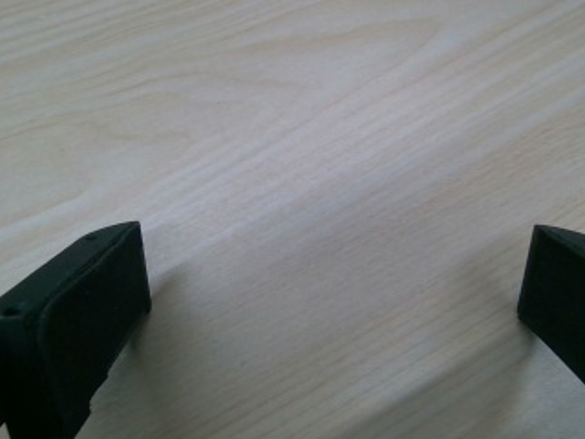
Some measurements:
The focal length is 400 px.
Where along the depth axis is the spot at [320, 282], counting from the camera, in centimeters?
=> From the viewpoint of this photo, the spot at [320, 282] is 10.3 cm away.
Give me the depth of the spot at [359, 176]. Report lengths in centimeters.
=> From where the picture was taken, the spot at [359, 176] is about 11.6 cm away.
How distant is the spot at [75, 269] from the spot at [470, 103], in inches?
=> Measured point to point, the spot at [470, 103] and the spot at [75, 269] are 4.7 in apart.
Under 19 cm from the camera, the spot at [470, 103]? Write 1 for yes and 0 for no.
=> 1
